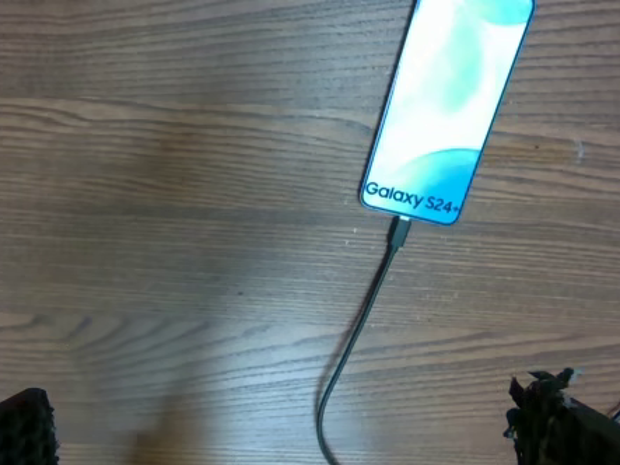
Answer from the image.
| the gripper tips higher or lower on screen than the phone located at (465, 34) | Lower. |
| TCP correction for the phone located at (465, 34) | 12.6cm right, 7.1cm up. |
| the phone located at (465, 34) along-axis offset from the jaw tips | 25.6cm. |
